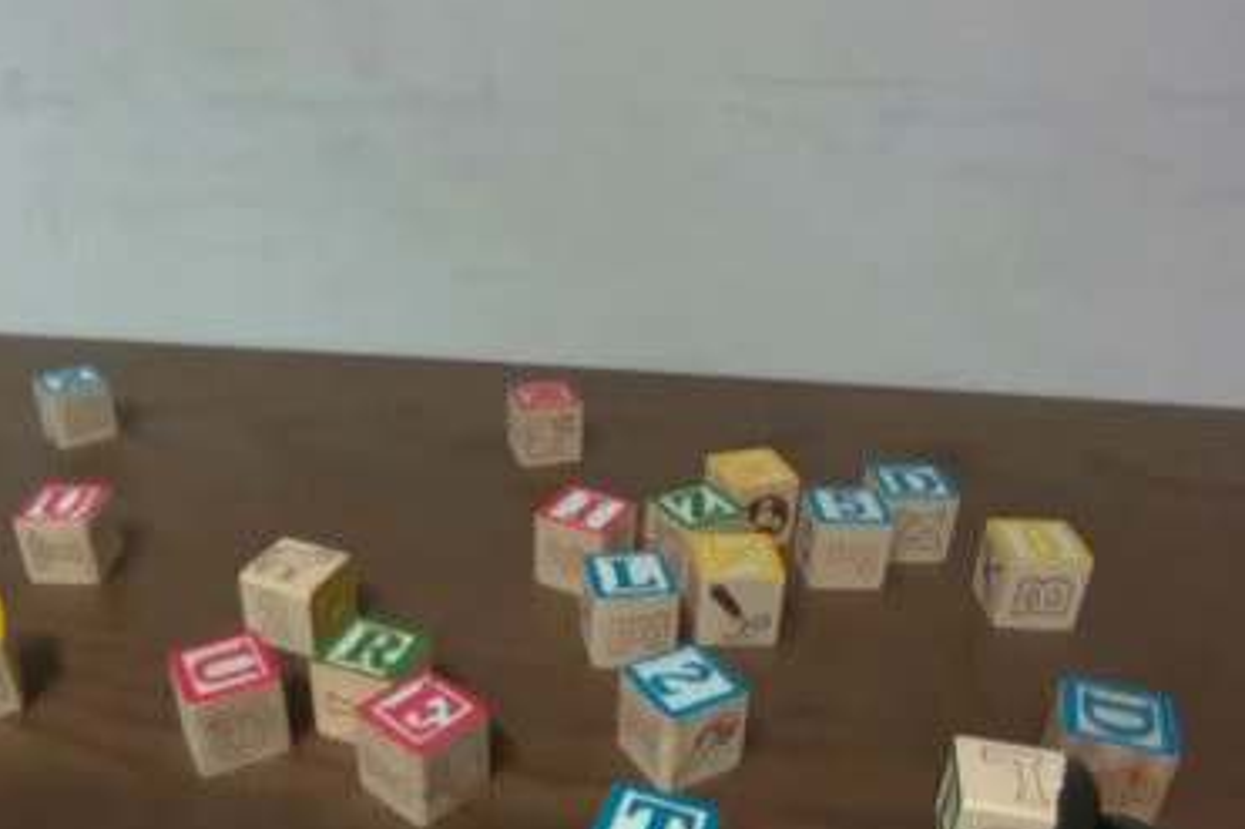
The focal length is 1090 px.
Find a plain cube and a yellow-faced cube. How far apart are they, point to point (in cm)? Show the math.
Plain cube: at (998, 790), depth ≈ 29.6 cm
Yellow-faced cube: at (1035, 562), depth ≈ 39.5 cm
Gap in the image plane ≈ 8.5 cm
Depth gap = 39.5 − 29.6 = 9.9 cm
Distance = √(gap in the image plane² + depth gap²) = √(8.5² + 9.9²) = 13.0 cm
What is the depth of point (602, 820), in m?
0.288
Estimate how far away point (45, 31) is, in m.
0.584
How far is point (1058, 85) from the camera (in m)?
0.510
